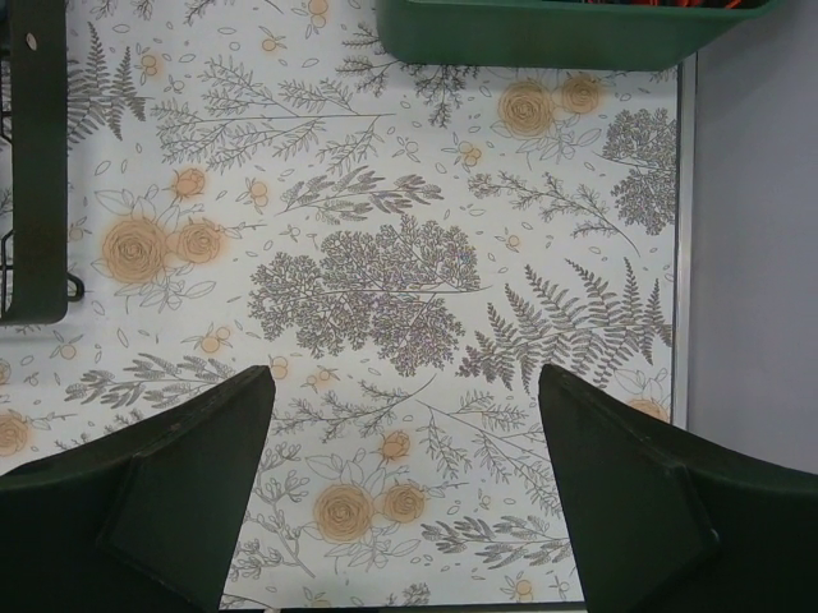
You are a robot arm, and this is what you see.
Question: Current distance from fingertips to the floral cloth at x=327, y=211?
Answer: 212 millimetres

